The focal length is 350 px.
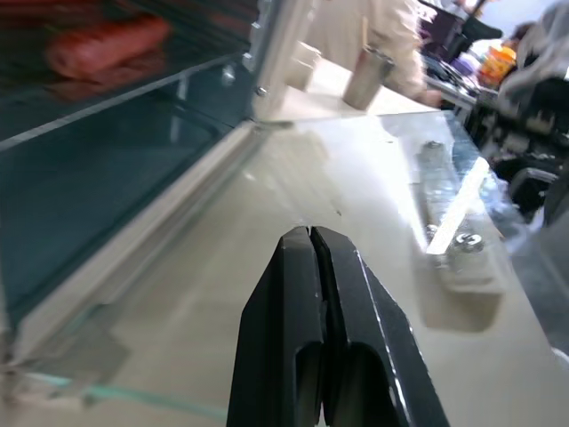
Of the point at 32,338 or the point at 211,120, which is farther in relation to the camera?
the point at 211,120

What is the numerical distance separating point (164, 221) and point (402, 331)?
0.583 feet

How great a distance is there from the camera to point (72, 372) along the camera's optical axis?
136mm

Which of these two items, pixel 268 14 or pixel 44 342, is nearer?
pixel 44 342

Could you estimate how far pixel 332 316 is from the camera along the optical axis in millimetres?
64

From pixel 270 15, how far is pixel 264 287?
26.1 centimetres

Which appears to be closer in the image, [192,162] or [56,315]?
[56,315]

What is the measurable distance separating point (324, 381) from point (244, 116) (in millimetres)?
296

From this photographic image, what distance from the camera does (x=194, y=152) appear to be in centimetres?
28.1

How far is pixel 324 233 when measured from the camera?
0.275ft

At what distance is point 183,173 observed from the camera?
10.05 inches

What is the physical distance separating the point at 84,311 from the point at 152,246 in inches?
2.03

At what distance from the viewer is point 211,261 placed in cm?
20.6

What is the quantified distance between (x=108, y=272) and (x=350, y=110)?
1.517 feet

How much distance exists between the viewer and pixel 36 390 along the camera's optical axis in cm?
12.8

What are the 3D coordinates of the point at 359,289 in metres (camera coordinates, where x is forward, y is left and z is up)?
(0.069, -0.015, -0.015)

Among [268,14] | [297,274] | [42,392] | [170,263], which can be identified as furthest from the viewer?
[268,14]

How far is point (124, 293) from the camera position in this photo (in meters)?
0.170

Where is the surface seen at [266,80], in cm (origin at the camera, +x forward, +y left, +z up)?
(29.9, 1.5, 11.5)

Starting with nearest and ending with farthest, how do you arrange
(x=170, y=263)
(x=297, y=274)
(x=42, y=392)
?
(x=297, y=274), (x=42, y=392), (x=170, y=263)

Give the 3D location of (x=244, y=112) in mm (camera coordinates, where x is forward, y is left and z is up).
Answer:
(323, 37, 94)

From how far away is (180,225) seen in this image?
21.6 cm
